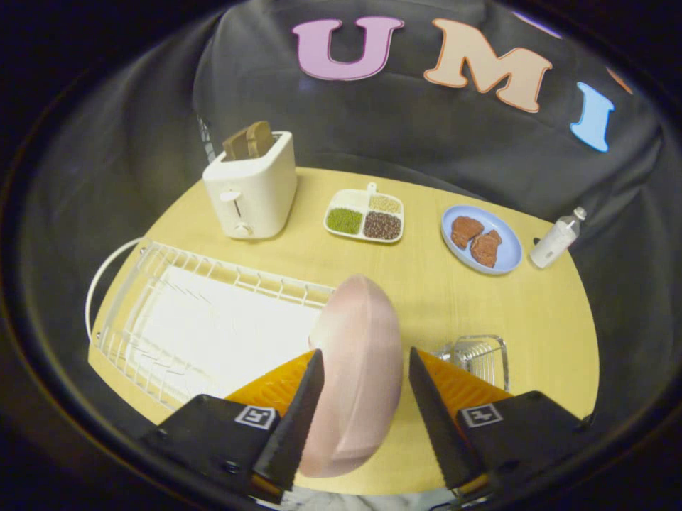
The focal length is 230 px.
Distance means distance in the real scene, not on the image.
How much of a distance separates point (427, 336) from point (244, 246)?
1.275ft

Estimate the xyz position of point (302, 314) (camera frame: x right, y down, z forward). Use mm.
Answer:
(-60, 102, 341)

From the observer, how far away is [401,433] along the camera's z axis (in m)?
0.21

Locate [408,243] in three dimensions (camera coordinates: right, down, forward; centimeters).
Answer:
(13.7, -2.8, 45.7)

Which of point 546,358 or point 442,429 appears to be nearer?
point 442,429

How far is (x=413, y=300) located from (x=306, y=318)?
176mm

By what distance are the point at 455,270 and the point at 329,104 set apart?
629 millimetres

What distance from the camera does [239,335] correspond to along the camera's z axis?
0.31 m

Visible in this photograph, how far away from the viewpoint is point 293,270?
1.335ft

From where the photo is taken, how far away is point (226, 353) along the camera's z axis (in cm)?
29.0

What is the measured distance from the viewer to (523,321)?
32.2 centimetres

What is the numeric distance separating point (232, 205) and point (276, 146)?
163mm

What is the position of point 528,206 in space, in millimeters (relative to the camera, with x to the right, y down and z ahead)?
(622, -205, 585)

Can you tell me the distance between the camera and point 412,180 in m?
0.71

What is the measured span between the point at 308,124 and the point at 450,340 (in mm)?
762

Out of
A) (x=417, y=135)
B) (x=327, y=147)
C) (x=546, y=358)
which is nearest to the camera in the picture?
(x=546, y=358)

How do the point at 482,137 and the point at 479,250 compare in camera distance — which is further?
the point at 482,137

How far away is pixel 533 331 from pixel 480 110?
64.8 cm

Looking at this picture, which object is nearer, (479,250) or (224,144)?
(224,144)

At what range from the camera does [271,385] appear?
0.10m

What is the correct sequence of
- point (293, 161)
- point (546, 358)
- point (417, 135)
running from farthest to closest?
point (417, 135)
point (293, 161)
point (546, 358)

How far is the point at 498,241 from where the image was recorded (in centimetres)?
43.7

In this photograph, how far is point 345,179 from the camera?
2.060 ft
